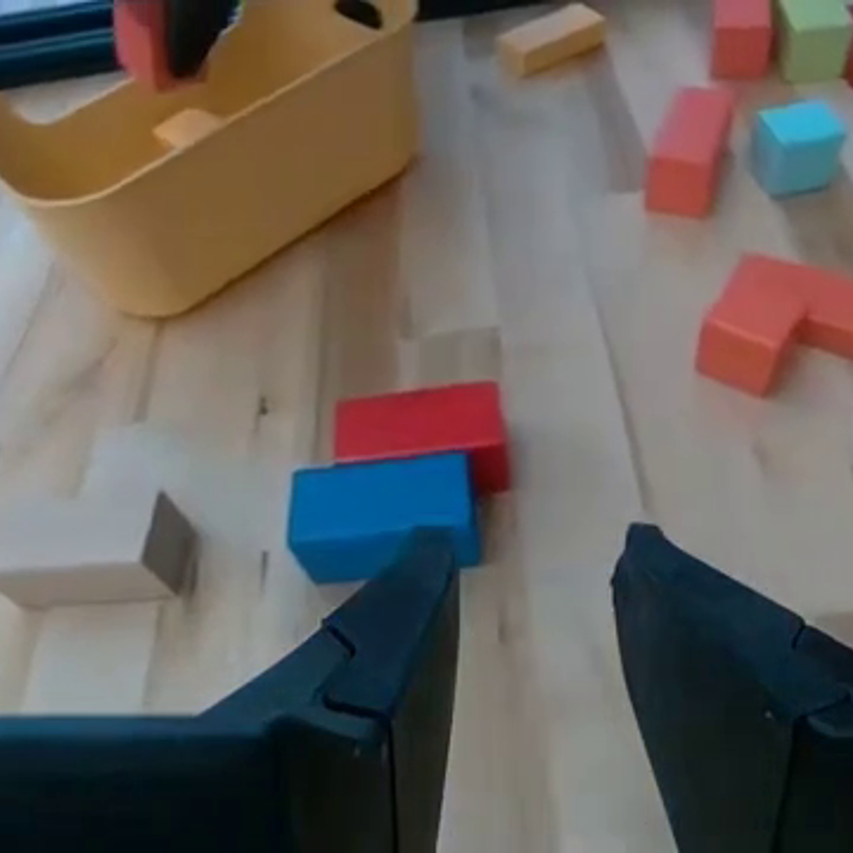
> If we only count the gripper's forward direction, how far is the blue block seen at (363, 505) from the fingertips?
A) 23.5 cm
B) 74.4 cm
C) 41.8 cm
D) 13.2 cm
D) 13.2 cm
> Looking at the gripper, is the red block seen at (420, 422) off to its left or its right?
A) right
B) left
B) left
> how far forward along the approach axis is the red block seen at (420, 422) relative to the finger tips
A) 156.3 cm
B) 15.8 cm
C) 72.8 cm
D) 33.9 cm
B) 15.8 cm
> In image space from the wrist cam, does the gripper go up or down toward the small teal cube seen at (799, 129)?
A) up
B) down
A) up
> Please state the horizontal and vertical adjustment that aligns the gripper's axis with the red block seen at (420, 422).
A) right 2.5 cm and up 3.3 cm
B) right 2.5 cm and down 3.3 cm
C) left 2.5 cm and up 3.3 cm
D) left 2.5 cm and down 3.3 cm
D) left 2.5 cm and down 3.3 cm
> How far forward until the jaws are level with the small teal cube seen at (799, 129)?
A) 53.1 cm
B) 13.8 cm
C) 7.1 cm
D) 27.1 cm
D) 27.1 cm
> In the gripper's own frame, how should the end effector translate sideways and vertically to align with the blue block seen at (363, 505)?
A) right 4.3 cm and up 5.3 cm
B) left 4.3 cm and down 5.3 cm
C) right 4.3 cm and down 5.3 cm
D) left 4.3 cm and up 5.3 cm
B) left 4.3 cm and down 5.3 cm
